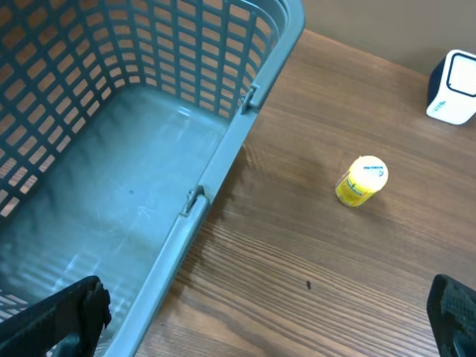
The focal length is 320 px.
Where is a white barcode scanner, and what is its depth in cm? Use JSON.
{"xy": [458, 75], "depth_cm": 63.7}
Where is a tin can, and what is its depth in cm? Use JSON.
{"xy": [365, 178], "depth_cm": 48.3}
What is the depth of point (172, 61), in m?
0.484
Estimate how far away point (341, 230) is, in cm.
53.8
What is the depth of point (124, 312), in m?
0.411
